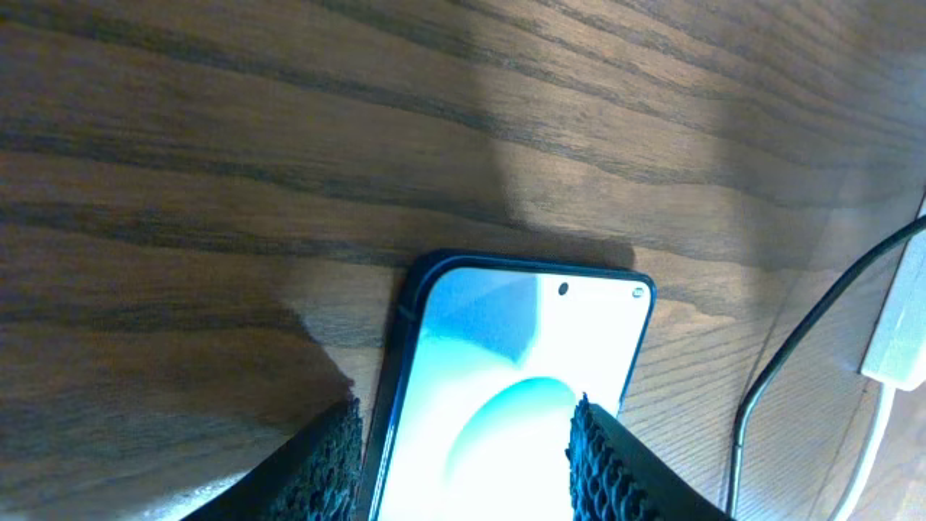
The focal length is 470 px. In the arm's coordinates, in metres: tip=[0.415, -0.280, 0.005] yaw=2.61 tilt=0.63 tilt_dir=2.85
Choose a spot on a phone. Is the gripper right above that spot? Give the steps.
Phone: at (515, 339)
Where the gripper would land: (443, 410)
Error right in the picture ≈ 0.019 m
Error up in the picture ≈ 0.013 m
Picture right, in the arm's axes = (cos(yaw), sin(yaw)) = (cos(2.61), sin(2.61)) = (-0.862, 0.507)
Picture up, in the arm's axes = (-sin(yaw), cos(yaw)) = (-0.507, -0.862)
Move = error right × picture right + error up × picture up = 0.019 × (-0.862, 0.507) + 0.013 × (-0.507, -0.862) = (-0.023, -0.002) m
New position = tip + move = (0.415, -0.280) + (-0.023, -0.002) = (0.392, -0.282) m
Length of the move = √((-0.023)² + (-0.002)²) = 0.023 m
Lined up (within 0.02 m)? 0.023 ≥ 0.02, so no
